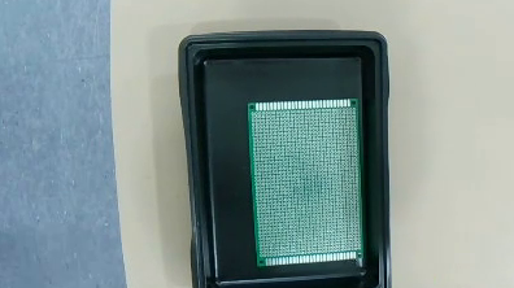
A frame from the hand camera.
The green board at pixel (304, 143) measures 7.9 cm across.
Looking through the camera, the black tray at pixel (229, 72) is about 32.4 cm away.
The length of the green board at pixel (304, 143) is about 11.8 cm.
